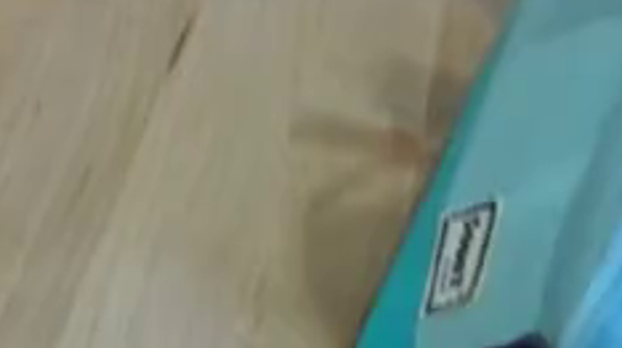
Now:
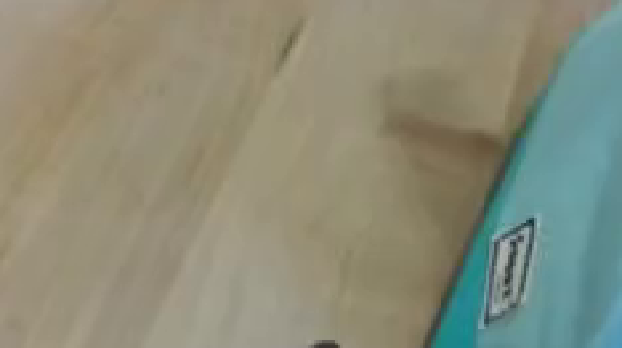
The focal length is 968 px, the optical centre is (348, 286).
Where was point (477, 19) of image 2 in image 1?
[386, 0]
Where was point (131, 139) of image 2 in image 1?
[2, 169]
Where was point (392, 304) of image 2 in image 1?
[311, 336]
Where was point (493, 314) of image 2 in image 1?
moved
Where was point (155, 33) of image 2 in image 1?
[24, 41]
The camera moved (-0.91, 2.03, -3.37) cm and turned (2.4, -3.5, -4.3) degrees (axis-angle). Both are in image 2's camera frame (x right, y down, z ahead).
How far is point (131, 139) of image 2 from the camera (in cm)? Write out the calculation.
Same point in image 1: (2, 169)
Lens distortion: small
With the camera's turn undone = (2, 169) rotated by (-2.4, 3.5, 4.3) degrees = (77, 189)
Parallax in x = 77 - 131 = -54 px
Pixels from centre = 77 - 348 = -271 px
Depth = (focal length × move right - pixels from centre × move ahead) / parallax = (968 × (-0.91) - (-271) × (-3.37)) / (-54) = (-880.88 - 913.27) / (-54) = -1794.15 / (-54) = 33.2 cm
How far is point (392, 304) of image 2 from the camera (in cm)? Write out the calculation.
Same point in image 1: (311, 336)
Lens distortion: small
With the camera's turn undone = (311, 336) rotated by (-2.4, 3.5, 4.3) degrees = (365, 376)
Parallax in y = 376 - 304 = 72 px
Pixels from centre = 376 - 286 = 90 px
Depth = (focal length × move down - pixels from centre × move ahead) / parallax = (968 × 2.03 - 90 × (-3.37)) / 72 = (1965.04 - (-303.3)) / 72 = 2268.34 / 72 = 31.5 cm
